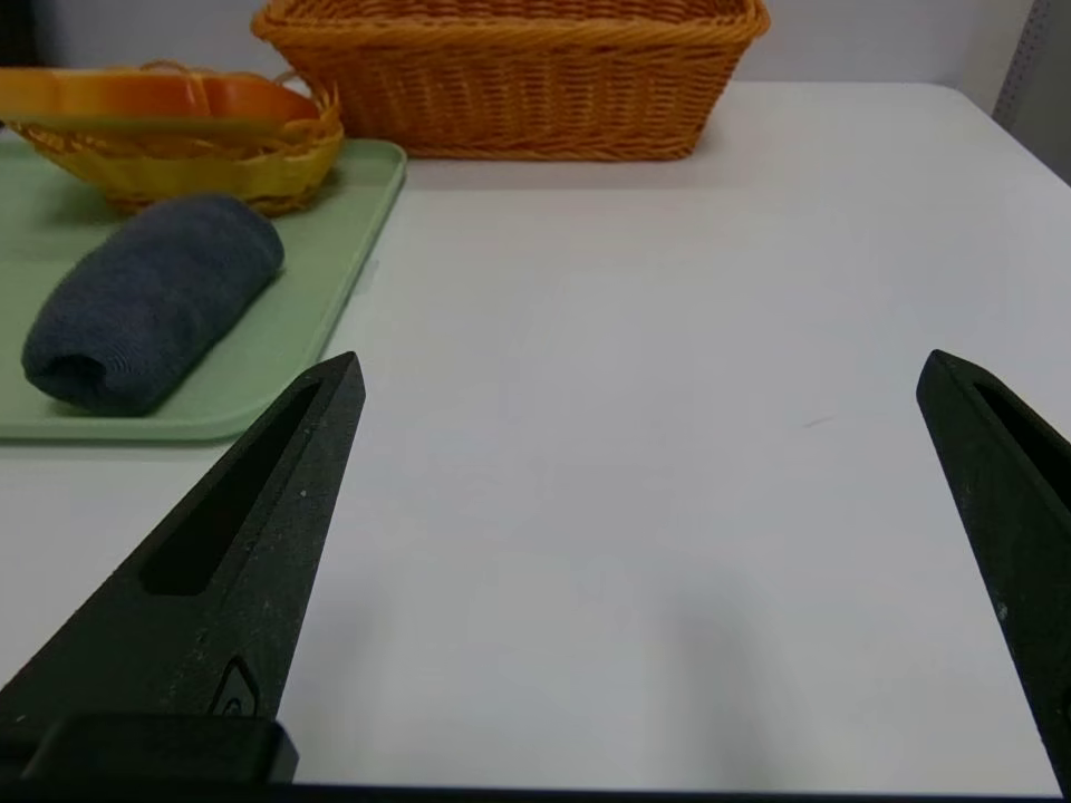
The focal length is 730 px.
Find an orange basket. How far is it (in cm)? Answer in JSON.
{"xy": [526, 79], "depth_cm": 41.1}
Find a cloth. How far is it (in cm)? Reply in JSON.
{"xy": [152, 300], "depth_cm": 26.3}
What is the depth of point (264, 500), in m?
0.084
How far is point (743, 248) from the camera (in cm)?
37.5
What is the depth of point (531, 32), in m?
0.381
